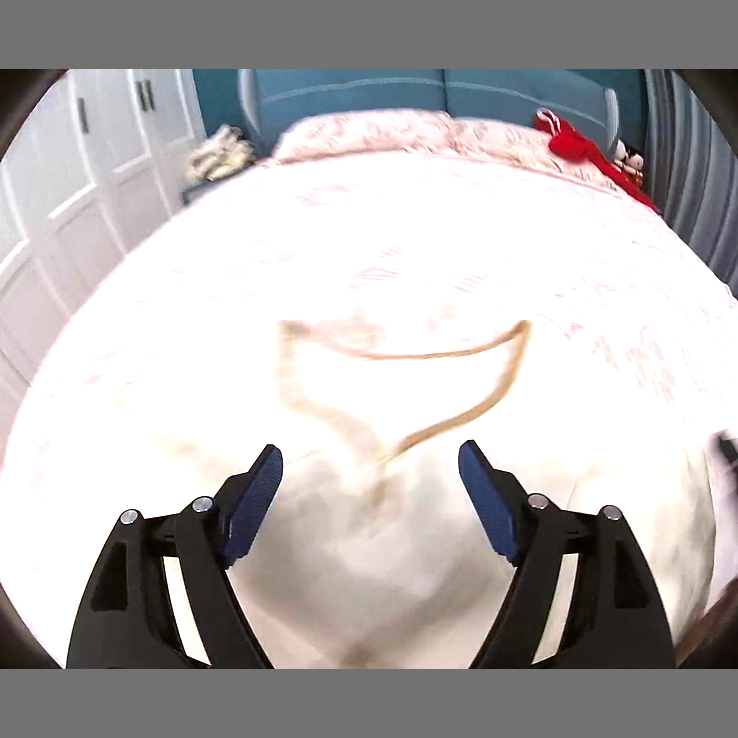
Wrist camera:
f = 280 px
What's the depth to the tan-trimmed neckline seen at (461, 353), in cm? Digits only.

19.5

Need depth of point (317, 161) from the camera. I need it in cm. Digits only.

73.7

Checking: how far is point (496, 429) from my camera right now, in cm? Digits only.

15.6

